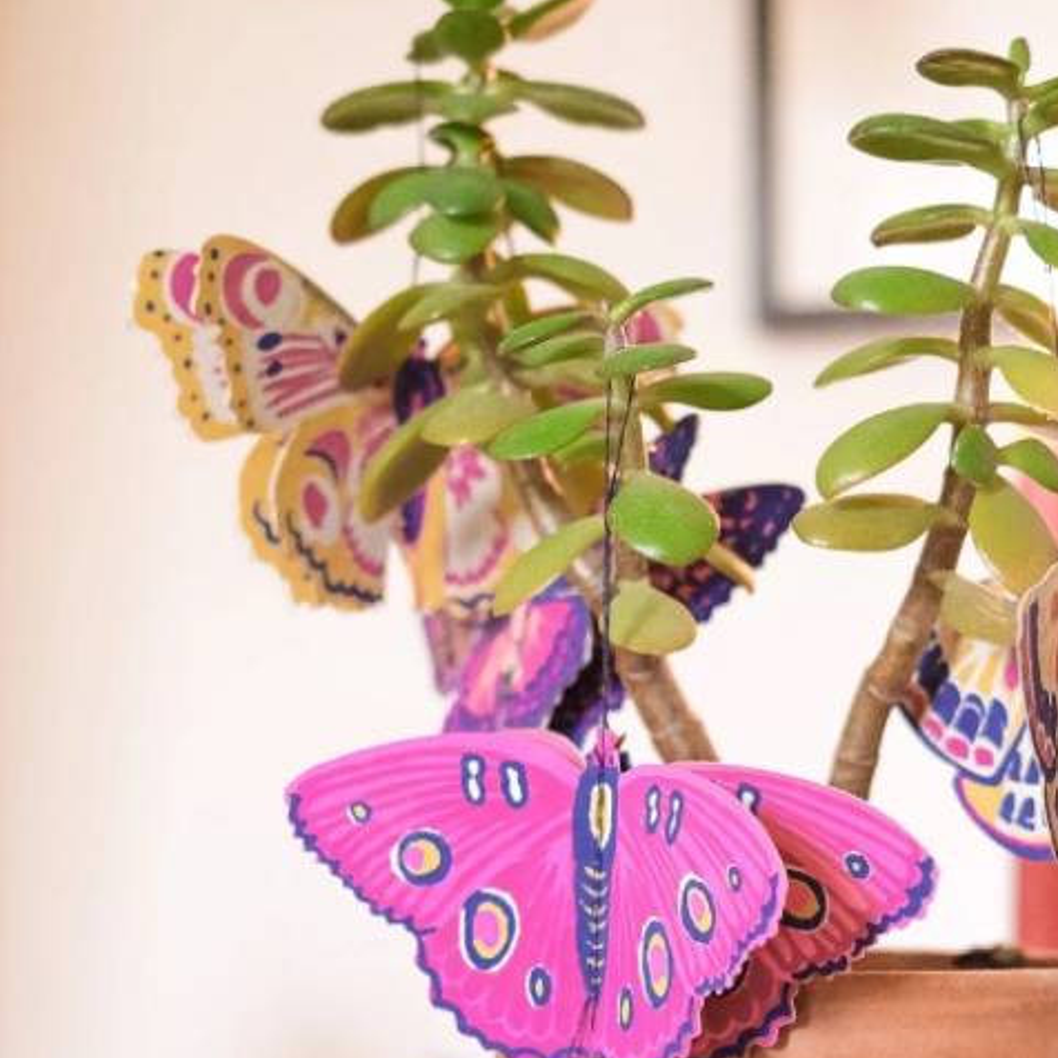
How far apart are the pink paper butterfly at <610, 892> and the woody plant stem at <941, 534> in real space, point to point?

12.6 cm

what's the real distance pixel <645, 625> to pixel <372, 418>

15.6 cm

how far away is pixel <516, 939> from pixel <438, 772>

4.3 cm

